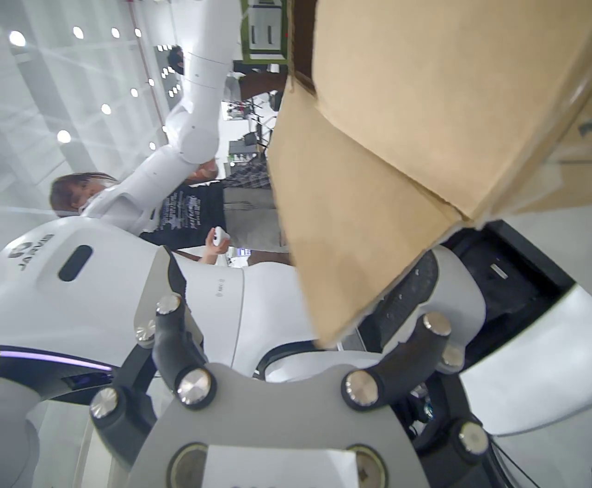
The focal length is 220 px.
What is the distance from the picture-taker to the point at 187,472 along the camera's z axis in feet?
0.143

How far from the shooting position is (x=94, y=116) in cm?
426.2

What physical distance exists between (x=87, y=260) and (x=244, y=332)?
0.270 metres

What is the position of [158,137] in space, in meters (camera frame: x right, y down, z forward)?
(-3.643, -2.752, 6.049)

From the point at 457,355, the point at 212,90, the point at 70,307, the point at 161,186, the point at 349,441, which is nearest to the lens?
the point at 349,441

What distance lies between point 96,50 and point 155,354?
22.481 feet

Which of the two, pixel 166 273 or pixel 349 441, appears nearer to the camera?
pixel 349 441

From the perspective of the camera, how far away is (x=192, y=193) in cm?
89.4

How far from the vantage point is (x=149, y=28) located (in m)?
4.920

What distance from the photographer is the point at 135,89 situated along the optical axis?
5.169m

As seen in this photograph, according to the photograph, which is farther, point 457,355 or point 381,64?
point 381,64

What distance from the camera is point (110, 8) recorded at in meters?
4.230

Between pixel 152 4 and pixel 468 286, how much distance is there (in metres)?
7.764

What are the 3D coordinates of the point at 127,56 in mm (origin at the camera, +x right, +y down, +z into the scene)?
(-3810, -4280, 4862)

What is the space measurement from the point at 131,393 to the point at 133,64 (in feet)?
24.798

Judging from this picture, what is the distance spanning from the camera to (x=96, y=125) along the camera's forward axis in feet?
14.204

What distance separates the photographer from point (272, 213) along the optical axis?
83.6 centimetres

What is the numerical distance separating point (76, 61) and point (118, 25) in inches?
64.43

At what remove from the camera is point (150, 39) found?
16.707 ft

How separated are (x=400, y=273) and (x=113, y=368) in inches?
16.42

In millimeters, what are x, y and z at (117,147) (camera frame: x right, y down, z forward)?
(-3886, -2012, 4838)

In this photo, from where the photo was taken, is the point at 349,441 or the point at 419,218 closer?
the point at 349,441

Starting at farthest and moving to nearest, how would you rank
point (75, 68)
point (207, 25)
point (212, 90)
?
point (75, 68) > point (212, 90) > point (207, 25)
